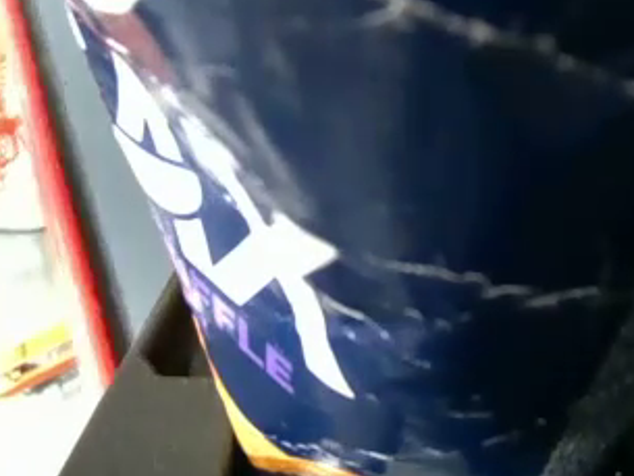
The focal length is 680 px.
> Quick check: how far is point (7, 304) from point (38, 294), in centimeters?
approx. 6.4 centimeters
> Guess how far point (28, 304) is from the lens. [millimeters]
approx. 1325 millimeters
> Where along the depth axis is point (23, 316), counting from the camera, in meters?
approx. 1.316 meters
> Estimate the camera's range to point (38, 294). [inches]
approx. 52.3 inches
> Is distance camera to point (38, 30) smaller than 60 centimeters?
yes
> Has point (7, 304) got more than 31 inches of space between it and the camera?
yes
